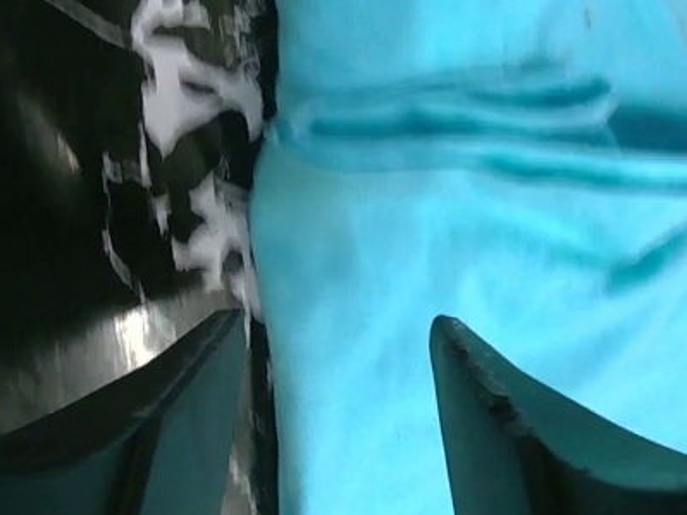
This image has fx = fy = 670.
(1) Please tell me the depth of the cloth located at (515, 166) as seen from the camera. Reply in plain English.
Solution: The cloth located at (515, 166) lies at roughly 18.3 cm from the camera.
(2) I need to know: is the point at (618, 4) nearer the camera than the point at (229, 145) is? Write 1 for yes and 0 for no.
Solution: 0
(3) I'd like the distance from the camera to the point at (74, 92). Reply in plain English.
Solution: From where the picture was taken, the point at (74, 92) is about 13.0 cm away.
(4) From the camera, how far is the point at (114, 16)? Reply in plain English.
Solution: The distance between the lens and the point at (114, 16) is 12.9 cm.
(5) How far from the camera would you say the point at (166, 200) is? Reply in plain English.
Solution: In camera coordinates, the point at (166, 200) has a depth of 14.8 cm.
